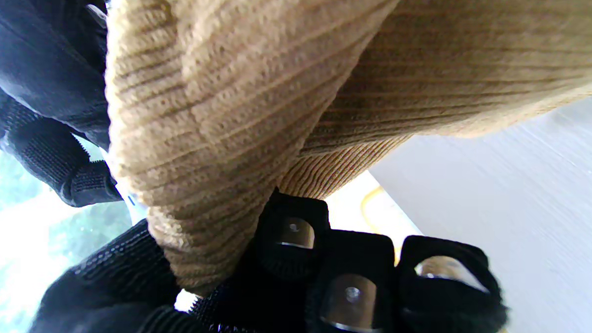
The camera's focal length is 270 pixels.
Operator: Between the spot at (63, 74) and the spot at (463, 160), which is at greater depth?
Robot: the spot at (463, 160)
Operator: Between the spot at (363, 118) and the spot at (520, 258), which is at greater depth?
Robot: the spot at (520, 258)
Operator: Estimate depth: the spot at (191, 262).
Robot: 89 mm
